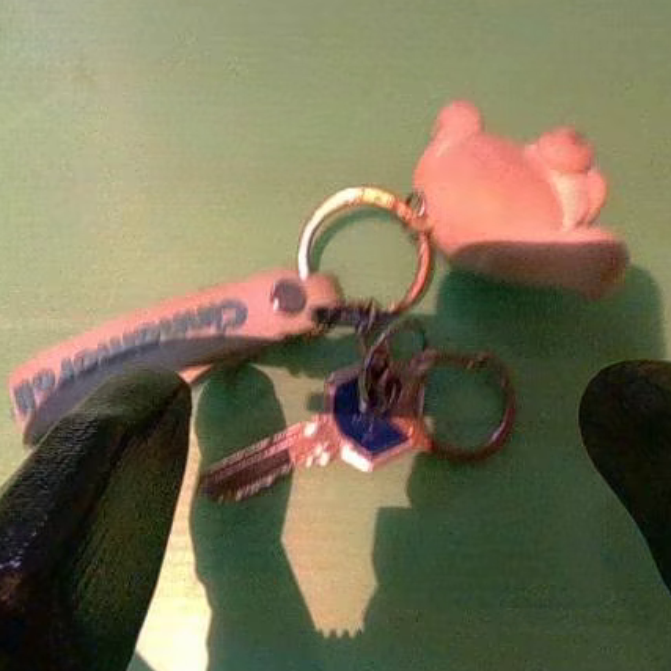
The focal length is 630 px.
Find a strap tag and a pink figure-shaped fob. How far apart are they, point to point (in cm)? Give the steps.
Strap tag: at (168, 351), depth ≈ 11.1 cm
Pink figure-shaped fob: at (516, 200), depth ≈ 10.9 cm
Gap across the image ≈ 6.6 cm
Depth gap = 11.1 - 10.9 = 0.2 cm
Straight-line distance = √(gap across the image² + depth gap²) = √(6.6² + 0.2²) = 6.6 cm
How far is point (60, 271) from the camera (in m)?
0.132
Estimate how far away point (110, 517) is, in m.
0.068
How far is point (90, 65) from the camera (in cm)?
14.5
